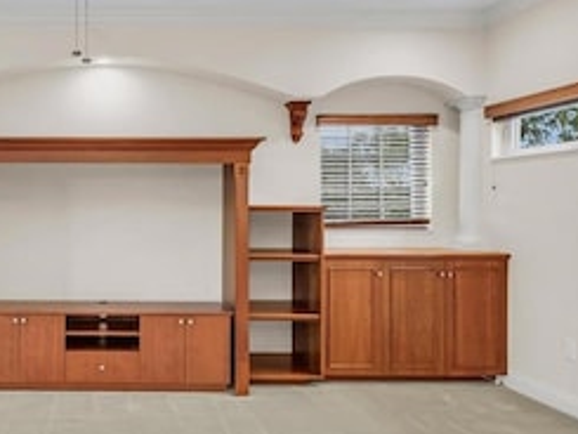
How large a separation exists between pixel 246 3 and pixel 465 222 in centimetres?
263

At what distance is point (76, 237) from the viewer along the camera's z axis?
4.64 metres

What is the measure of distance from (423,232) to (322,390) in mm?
1765

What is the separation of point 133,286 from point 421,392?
2.31m

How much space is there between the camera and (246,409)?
4085 mm

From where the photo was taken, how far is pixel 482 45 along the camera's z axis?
5.34 meters

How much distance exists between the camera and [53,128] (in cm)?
445

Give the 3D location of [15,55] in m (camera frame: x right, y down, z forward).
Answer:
(-2.16, -1.30, 4.10)

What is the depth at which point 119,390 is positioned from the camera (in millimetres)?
4145

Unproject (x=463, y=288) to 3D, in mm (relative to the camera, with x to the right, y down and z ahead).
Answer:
(1201, 544, 5102)

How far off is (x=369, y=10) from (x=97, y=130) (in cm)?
236

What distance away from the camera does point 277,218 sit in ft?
16.9

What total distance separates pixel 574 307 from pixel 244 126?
2.59m

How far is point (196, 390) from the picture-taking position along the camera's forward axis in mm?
4349

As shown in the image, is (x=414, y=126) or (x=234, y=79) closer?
(x=234, y=79)

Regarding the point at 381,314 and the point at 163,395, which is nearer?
the point at 163,395

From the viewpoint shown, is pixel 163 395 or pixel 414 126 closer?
pixel 163 395

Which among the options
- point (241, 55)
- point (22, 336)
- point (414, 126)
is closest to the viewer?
point (22, 336)

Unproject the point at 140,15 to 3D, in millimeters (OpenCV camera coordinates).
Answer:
(-1185, -1602, 4352)

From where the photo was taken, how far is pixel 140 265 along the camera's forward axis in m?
4.82

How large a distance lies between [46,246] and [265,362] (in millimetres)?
2082

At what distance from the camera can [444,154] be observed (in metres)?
5.66

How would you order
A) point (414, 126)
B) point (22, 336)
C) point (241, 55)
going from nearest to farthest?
point (22, 336), point (241, 55), point (414, 126)
